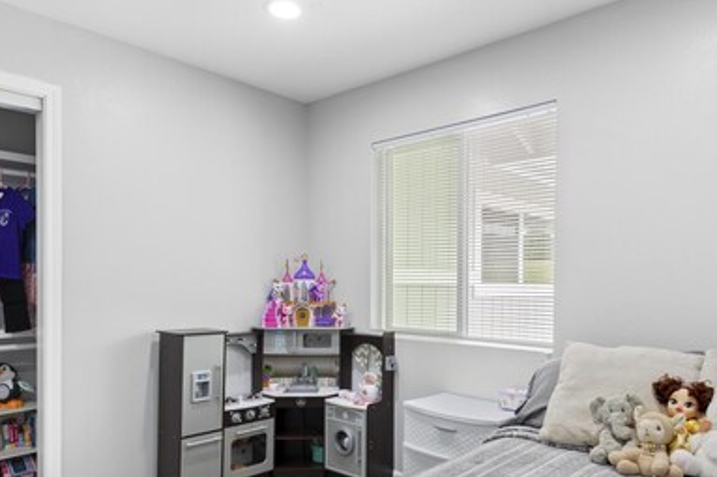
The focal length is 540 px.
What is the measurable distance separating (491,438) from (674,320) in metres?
0.98

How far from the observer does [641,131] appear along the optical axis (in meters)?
2.50

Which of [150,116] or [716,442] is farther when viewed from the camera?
[150,116]

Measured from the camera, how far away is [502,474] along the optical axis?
5.63 feet

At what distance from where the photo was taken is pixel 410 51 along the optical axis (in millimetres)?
3270

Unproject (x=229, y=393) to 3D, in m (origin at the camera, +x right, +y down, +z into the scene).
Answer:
(-0.84, 1.03, 3.59)

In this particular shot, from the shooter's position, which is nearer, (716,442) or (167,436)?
(716,442)

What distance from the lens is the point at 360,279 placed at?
3.77 m

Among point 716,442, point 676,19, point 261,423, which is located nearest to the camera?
point 716,442

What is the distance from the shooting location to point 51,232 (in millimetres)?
2915

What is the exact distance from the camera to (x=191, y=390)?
123 inches

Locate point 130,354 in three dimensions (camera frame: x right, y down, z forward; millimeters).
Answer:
(-1304, 678, 3189)

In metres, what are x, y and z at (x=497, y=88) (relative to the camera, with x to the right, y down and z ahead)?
(0.79, -0.83, 3.09)

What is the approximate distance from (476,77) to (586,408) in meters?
1.99

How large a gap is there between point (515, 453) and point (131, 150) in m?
2.64

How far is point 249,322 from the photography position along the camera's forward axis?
379cm

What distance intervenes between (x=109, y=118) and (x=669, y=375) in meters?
3.07

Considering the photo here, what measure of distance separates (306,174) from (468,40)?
1.62 m

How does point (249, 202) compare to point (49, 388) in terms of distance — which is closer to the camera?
point (49, 388)

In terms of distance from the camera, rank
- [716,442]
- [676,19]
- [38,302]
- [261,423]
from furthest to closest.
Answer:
[261,423] → [38,302] → [676,19] → [716,442]

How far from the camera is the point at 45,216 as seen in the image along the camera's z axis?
2.92 meters

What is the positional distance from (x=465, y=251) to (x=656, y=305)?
3.79 feet

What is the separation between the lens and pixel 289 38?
10.3ft
